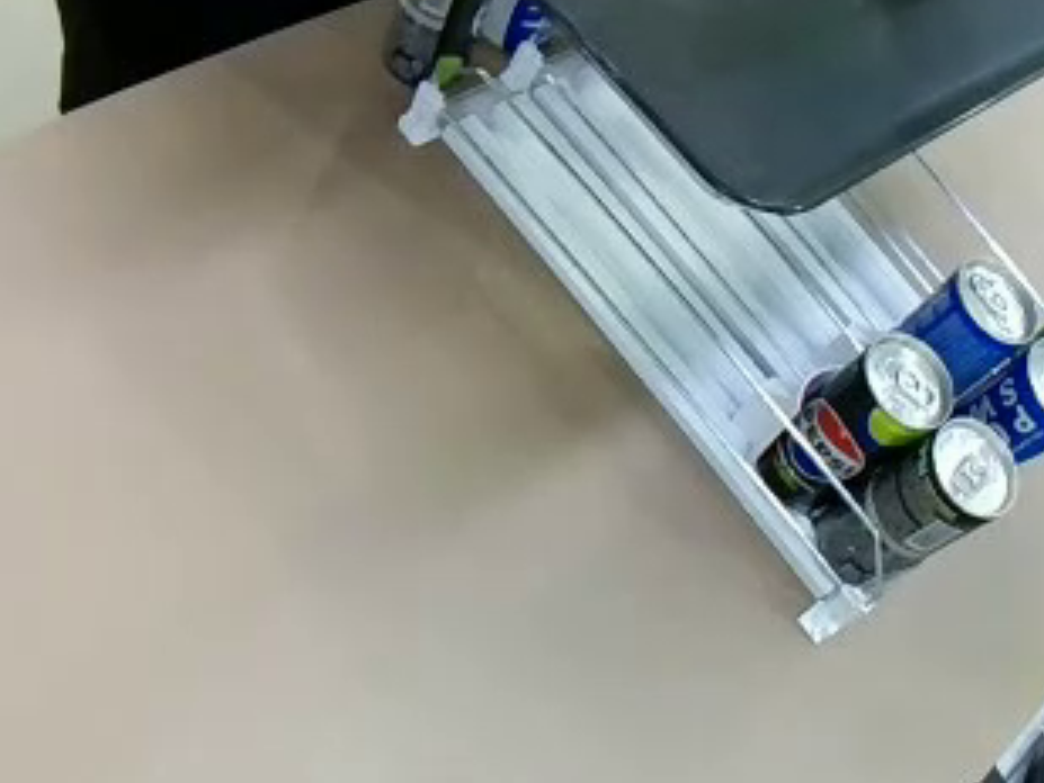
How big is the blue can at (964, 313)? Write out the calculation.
Real size ≈ 5.0 cm
Edges: (940, 286), (1005, 360)
Size in pixels = √((1005 - 940)² + (360 - 286)²) = 98 px
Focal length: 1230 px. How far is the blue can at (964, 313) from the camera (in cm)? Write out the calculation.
Depth = focal length · real size / size in pixels = 1230 · 5.0 / 98 = 62.8 cm
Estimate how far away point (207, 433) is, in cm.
58.1
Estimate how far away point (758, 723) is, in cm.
61.8
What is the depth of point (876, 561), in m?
0.617
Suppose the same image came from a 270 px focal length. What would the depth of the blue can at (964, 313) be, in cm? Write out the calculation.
Depth = focal length · real size / size in pixels = 270 · 5.0 / 98 = 13.8 cm
